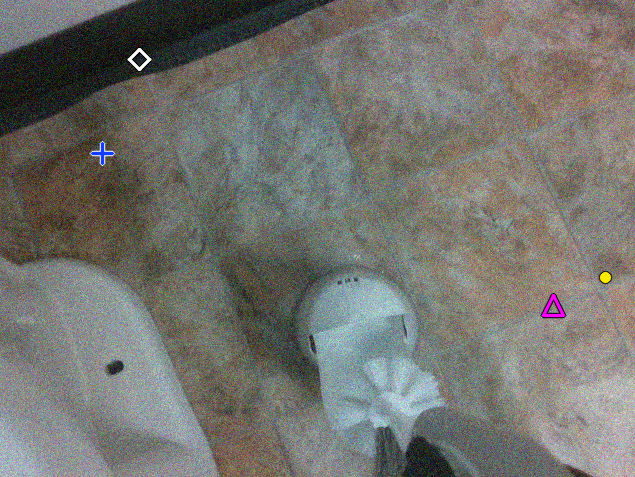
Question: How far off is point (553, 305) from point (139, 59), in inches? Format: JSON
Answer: {"answer_in": 22.8}

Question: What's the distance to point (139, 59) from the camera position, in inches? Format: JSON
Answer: {"answer_in": 29.8}

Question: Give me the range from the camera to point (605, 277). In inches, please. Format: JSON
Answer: {"answer_in": 27.2}

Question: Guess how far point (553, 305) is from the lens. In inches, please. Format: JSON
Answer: {"answer_in": 27.1}

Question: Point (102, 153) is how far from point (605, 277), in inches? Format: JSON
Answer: {"answer_in": 24.1}

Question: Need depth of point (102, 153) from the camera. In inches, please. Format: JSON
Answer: {"answer_in": 29.3}

